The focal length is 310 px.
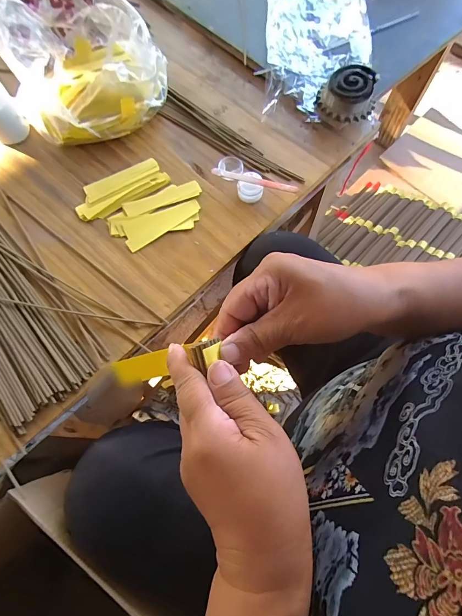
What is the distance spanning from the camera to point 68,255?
0.437 m

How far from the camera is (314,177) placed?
0.479m

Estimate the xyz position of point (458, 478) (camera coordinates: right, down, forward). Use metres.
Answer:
(0.106, 0.079, 0.135)

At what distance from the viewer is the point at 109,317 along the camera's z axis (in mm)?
400

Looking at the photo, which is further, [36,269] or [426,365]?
[36,269]

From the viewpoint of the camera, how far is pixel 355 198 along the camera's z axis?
0.941 metres

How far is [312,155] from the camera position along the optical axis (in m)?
0.493

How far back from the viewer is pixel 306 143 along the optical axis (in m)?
0.504

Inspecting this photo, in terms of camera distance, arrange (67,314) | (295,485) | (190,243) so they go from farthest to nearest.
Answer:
(190,243) > (67,314) > (295,485)

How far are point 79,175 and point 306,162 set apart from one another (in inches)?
13.55

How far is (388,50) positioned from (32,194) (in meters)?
0.611

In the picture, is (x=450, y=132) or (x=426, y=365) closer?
(x=426, y=365)

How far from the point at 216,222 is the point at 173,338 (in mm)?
451

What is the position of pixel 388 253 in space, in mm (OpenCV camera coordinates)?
(396, -133, 777)

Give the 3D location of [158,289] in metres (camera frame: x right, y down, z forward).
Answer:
(-0.097, -0.022, 0.419)

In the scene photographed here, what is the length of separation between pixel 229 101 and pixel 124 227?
0.929 ft

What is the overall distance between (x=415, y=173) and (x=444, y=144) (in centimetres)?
14.9

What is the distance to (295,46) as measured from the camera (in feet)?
1.734

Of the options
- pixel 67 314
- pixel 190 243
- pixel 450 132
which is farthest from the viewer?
pixel 450 132

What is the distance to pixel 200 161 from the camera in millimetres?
495

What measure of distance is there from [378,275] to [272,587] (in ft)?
0.594

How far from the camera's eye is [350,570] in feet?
0.471

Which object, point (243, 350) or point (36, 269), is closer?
point (243, 350)
